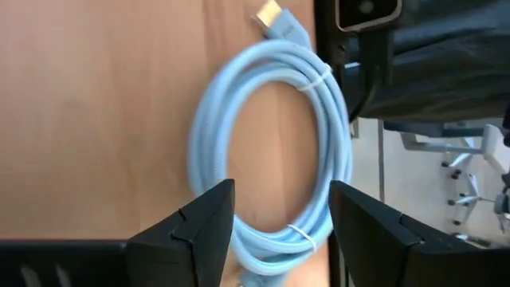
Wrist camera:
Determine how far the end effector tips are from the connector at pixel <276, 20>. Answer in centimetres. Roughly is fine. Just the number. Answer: 12
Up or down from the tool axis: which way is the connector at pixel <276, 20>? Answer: up
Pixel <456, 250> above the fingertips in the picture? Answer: no
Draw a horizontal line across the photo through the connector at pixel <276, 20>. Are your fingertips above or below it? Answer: below
